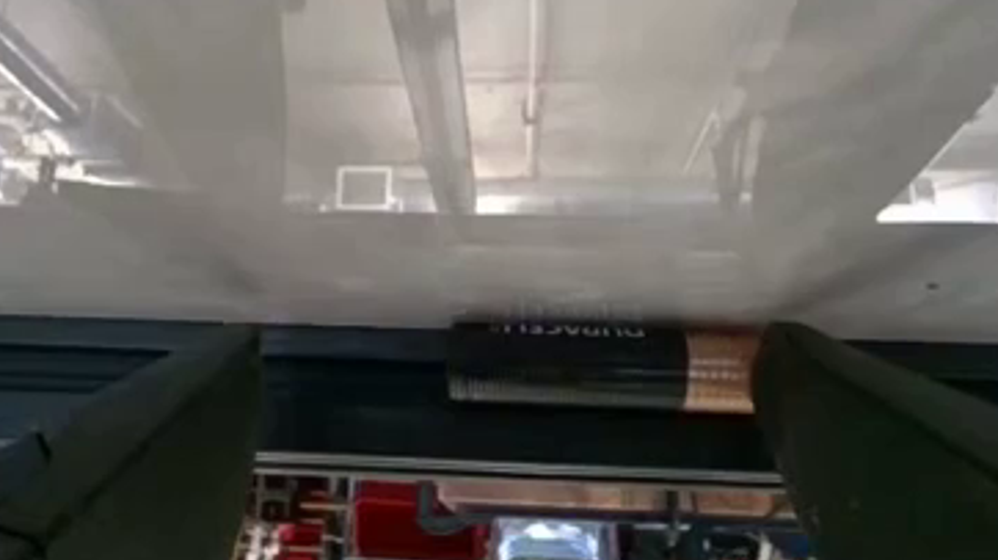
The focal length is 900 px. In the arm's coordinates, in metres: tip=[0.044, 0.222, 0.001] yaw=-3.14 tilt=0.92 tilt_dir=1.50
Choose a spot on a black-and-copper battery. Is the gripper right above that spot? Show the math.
Black-and-copper battery: at (552, 362)
Spot straight below the gripper: (515, 301)
Error right in the picture ≈ 0.005 m
Error up in the picture ≈ -0.006 m
Picture right, in the arm's axes = (cos(yaw), sin(yaw)) = (cos(-3.14), sin(-3.14)) = (-1.000, -0.002)
Picture up, in the arm's axes = (-sin(yaw), cos(yaw)) = (0.002, -1.000)
Move = error right · picture right + error up · picture up = 0.005 · (-1.000, -0.002) + (-0.006) · (0.002, -1.000) = (-0.005, 0.006) m
Goal = tip + move = (0.044, 0.222) + (-0.005, 0.006) = (0.039, 0.228) m
Length of the move = √((-0.005)² + 0.006²) = 0.008 m
Lined up (within 0.02 m)? 0.008 < 0.02, so yes
